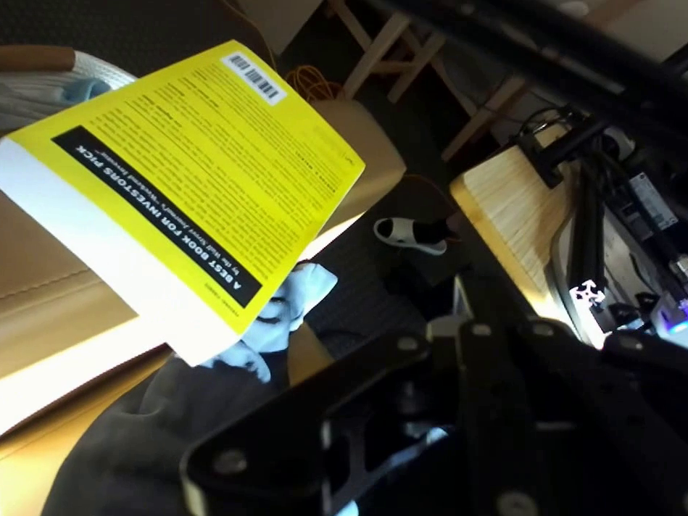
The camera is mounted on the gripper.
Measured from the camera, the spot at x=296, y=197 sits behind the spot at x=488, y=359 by 24 cm.
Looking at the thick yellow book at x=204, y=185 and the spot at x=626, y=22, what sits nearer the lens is the thick yellow book at x=204, y=185.
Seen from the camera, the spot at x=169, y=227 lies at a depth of 28 cm.
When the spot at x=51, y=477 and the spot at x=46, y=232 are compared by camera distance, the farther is the spot at x=51, y=477.
